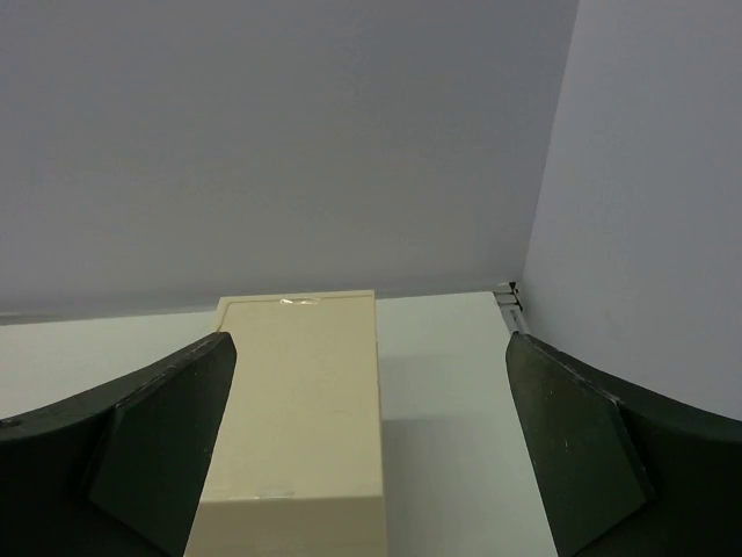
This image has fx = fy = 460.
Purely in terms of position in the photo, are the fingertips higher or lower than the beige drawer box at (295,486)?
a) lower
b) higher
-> b)
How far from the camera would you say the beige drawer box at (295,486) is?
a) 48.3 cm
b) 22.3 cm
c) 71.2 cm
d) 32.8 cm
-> d)
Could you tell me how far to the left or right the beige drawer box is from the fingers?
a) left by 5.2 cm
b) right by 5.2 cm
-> a)
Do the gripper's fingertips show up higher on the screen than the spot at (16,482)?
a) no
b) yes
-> b)
